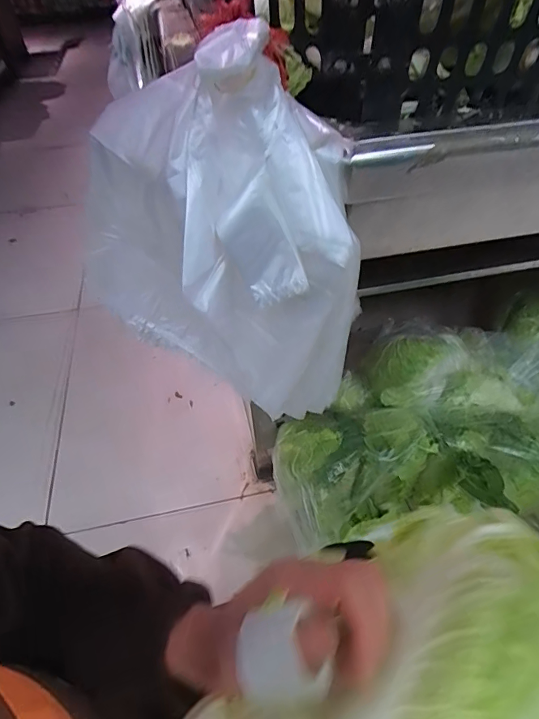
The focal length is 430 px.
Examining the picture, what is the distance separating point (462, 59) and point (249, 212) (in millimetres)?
228

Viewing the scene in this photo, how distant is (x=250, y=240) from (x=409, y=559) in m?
0.295

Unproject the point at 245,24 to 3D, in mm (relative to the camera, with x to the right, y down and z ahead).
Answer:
(-20, -284, 367)

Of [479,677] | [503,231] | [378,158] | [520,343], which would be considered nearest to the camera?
[479,677]

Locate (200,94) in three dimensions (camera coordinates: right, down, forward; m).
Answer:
(-0.058, -0.223, 0.364)

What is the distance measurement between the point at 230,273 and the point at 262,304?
4.4 cm

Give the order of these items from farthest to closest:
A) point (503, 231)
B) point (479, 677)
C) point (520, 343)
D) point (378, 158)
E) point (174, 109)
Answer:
point (520, 343) → point (503, 231) → point (174, 109) → point (378, 158) → point (479, 677)

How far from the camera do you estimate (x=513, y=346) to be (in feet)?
3.408

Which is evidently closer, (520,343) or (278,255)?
(278,255)

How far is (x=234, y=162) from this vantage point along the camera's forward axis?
15.27 inches

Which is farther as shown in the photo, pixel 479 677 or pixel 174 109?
pixel 174 109

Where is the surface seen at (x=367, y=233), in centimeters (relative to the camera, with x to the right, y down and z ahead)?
(9.8, -12.6, 43.3)

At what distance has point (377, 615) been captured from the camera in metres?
0.223

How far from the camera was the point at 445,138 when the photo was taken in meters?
0.376

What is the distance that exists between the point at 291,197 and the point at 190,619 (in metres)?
0.338

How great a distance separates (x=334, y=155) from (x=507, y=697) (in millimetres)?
376

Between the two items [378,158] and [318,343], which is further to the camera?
[318,343]

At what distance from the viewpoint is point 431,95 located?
399 millimetres

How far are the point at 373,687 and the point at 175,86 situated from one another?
0.487 meters

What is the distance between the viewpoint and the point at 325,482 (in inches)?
30.74

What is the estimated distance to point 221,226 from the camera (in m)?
0.405

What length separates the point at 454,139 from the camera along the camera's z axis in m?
0.376

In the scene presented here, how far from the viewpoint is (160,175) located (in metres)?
0.435
